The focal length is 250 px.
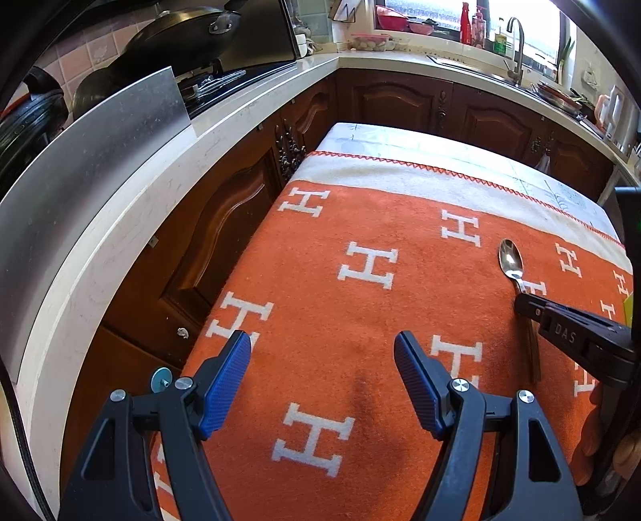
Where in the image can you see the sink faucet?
(519, 61)

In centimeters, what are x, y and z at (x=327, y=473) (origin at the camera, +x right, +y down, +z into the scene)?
(0.5, 13.1, 12.1)

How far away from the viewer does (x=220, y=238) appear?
0.315 metres

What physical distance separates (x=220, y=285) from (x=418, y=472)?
321mm

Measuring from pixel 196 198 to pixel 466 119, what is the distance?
2.541 feet

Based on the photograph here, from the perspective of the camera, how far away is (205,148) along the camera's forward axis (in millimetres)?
212

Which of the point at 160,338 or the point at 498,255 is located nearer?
the point at 498,255

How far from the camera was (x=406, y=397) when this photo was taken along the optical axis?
0.481ft

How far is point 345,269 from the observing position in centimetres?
21.0

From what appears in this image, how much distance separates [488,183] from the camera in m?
0.271

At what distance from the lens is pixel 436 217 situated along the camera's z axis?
23.8 cm

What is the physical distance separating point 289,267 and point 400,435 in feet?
0.532

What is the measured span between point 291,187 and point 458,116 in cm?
65.4

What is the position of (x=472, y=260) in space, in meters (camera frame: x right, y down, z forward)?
(0.147, -0.011, 0.204)

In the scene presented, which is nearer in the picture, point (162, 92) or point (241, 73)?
point (162, 92)

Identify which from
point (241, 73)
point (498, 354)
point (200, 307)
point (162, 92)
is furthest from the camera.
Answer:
point (241, 73)

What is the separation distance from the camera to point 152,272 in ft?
0.667

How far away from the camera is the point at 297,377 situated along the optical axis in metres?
0.162
